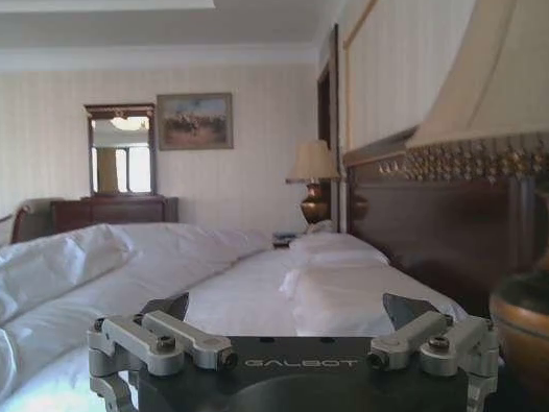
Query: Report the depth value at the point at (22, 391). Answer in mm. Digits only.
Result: 876
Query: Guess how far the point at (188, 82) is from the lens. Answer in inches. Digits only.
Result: 173.1
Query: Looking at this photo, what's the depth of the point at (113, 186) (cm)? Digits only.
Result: 440.3
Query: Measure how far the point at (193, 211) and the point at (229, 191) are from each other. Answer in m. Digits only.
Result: 0.446
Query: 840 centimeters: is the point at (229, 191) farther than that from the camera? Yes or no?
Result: No
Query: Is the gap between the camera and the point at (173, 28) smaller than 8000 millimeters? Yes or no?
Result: Yes
